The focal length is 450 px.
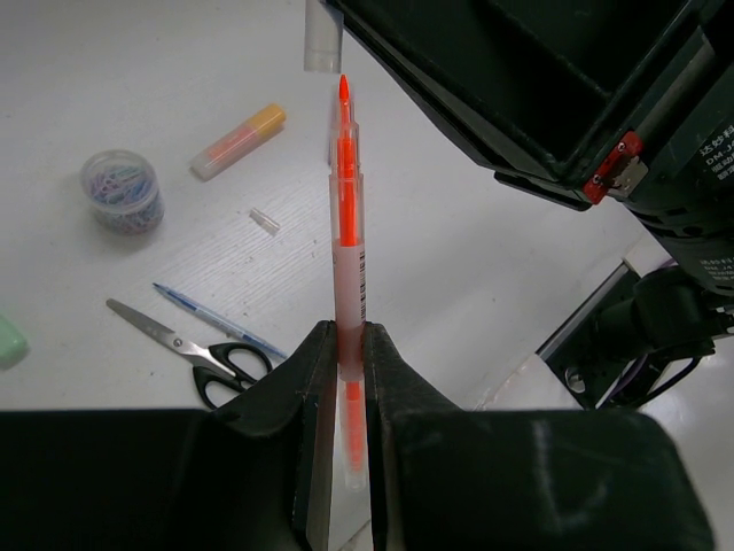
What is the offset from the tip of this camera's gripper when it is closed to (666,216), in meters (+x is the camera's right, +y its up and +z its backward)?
(0.114, 0.040, -0.013)

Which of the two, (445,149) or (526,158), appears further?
(445,149)

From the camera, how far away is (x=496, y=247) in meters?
0.533

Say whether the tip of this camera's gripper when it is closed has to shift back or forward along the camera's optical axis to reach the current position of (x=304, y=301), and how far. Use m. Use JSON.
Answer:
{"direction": "forward", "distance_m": 0.292}

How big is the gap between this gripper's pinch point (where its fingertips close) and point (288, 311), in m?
0.293

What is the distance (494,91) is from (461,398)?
38.2 centimetres

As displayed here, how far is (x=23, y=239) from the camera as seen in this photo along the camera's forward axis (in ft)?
1.267

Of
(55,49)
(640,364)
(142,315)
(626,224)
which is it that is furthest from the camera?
(626,224)

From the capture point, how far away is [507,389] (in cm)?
47.3

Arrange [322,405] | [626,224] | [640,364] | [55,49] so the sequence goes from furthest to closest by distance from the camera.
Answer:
[626,224] > [640,364] > [55,49] > [322,405]

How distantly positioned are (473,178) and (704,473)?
43.3cm

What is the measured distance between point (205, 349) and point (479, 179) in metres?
0.378

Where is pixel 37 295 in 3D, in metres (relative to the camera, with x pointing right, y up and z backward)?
(-0.281, -0.011, -0.374)

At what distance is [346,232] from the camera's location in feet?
0.429

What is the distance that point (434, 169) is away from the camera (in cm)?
54.6

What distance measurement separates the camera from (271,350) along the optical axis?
0.413m

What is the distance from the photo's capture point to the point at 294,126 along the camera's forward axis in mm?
508

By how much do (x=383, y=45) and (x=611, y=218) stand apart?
593 mm

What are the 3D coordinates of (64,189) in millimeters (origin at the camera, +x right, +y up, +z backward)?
(-282, 85, -410)

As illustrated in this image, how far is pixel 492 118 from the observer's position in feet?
0.379

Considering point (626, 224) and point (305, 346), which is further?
point (626, 224)

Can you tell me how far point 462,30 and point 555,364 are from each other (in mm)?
453

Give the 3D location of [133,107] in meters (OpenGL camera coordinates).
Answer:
(-0.244, 0.180, -0.458)

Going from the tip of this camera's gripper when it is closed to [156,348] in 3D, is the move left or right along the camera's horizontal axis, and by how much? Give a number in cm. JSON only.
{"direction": "left", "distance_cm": 18.0}

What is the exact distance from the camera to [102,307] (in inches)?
15.21

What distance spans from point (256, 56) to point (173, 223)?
9.29 inches

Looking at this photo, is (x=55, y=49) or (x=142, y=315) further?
(x=55, y=49)
